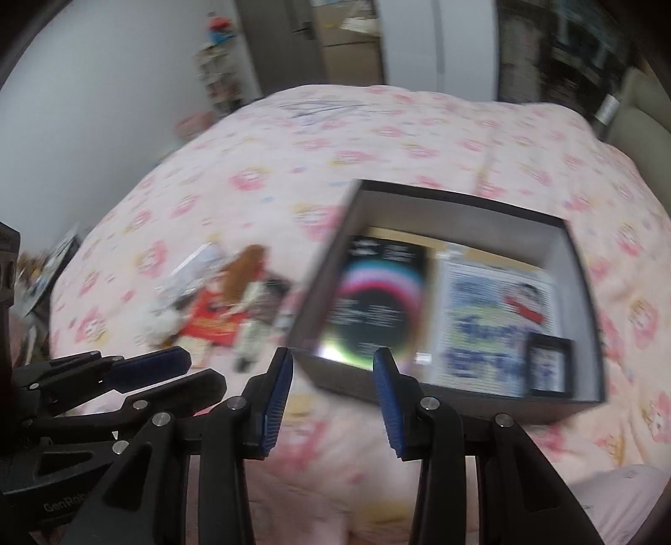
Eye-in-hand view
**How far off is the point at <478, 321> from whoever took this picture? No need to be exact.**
About 0.24 meters

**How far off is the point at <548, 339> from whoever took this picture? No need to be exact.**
About 0.21 meters

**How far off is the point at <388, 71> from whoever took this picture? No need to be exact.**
About 1.31 meters

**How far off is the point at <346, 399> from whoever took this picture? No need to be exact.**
About 0.25 meters

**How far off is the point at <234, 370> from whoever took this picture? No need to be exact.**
About 0.29 meters

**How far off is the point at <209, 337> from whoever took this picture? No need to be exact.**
About 0.31 meters

